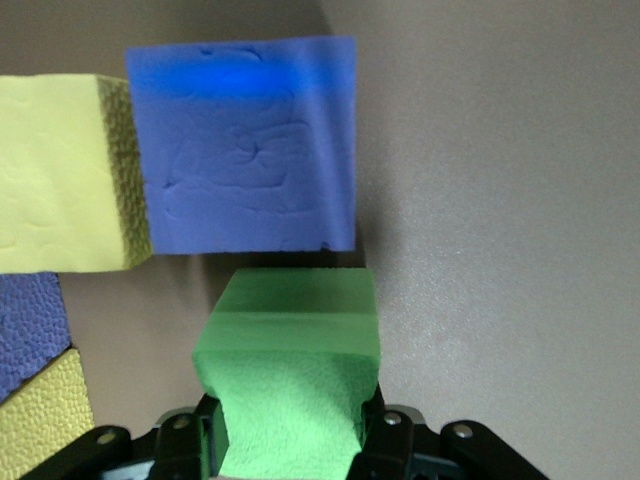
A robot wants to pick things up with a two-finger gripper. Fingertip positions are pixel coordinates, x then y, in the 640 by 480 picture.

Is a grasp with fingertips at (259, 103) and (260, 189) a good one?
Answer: No

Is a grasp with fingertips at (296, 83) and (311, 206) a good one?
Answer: No

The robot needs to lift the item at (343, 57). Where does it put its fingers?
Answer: [[248, 17], [269, 259]]

